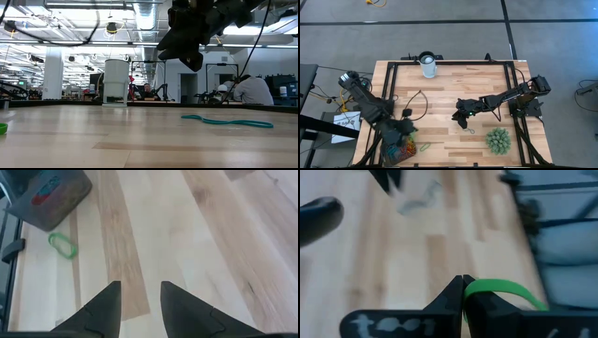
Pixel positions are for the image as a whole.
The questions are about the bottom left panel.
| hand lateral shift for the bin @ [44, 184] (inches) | 5.0 to the left |
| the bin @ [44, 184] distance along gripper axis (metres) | 0.236 |
